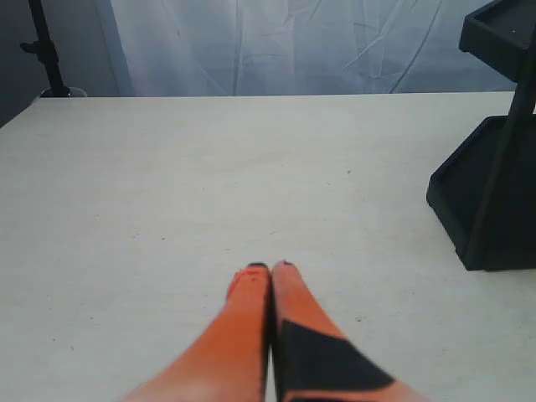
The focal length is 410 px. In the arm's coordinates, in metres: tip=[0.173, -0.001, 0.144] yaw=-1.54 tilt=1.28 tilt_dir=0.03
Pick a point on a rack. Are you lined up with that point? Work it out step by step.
Rack: at (494, 176)
Going straight down, the gripper lands: below the picture
Offset right in the picture ≈ 0.171 m
Offset up in the picture ≈ 0.177 m
Picture right, in the arm's axes = (cos(yaw), sin(yaw)) = (cos(-1.54), sin(-1.54)) = (0.031, -1.000)
Picture up, in the arm's axes = (-sin(yaw), cos(yaw)) = (1.000, 0.031)
Move = offset right × picture right + offset up × picture up = 0.171 × (0.031, -1.000) + 0.177 × (1.000, 0.031) = (0.182, -0.166) m
New position = tip + move = (0.173, -0.001) + (0.182, -0.166) = (0.355, -0.167) m
Length of the move = √(0.182² + (-0.166)²) = 0.246 m
Lined up (within 0.02 m)? 0.246 ≥ 0.02, so no
